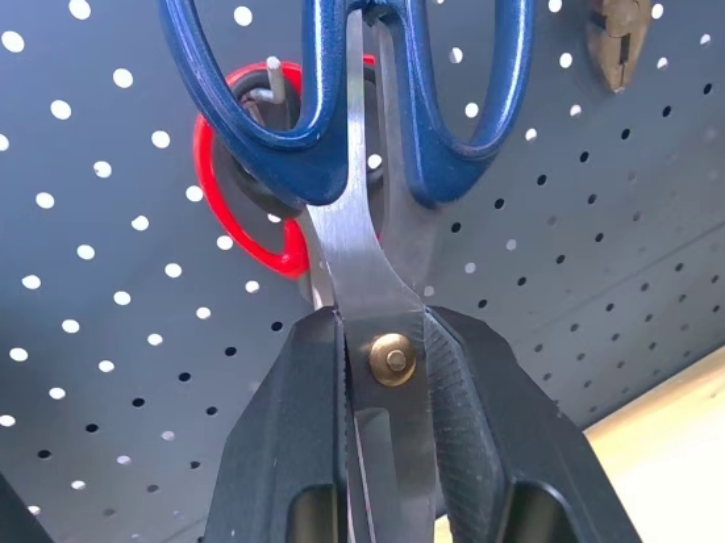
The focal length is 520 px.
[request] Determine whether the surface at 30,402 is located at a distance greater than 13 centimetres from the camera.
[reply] Yes
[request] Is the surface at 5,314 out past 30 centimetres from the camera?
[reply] No
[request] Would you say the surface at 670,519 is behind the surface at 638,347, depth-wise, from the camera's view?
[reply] No
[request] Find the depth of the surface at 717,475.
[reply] 29.1 centimetres
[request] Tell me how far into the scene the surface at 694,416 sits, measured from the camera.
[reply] 32.3 centimetres
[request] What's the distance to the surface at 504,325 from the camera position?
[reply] 28.1 centimetres
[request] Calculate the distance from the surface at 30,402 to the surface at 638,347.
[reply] 33.2 centimetres
